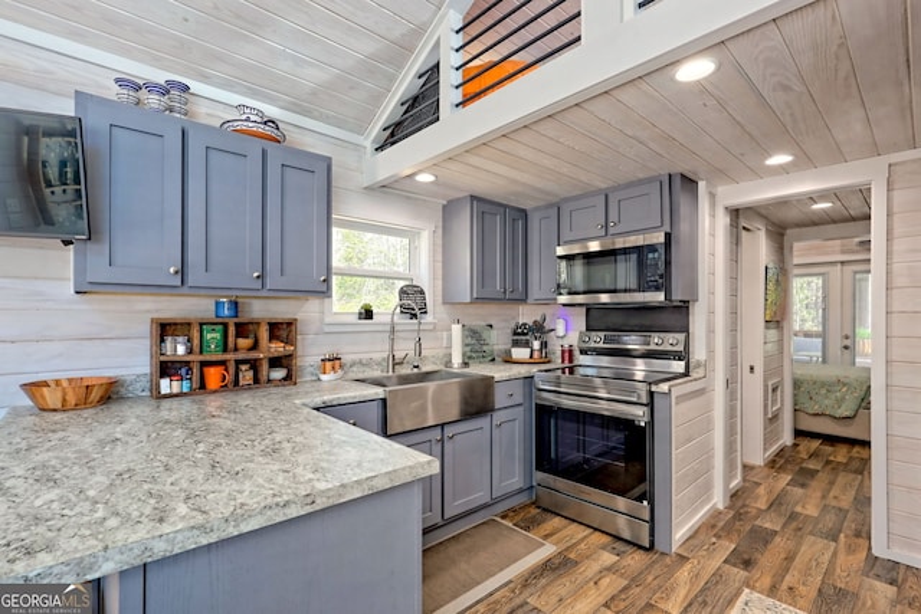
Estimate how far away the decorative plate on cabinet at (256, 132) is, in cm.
219.1
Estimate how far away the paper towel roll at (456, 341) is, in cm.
318.6
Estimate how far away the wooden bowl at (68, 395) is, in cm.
175.0
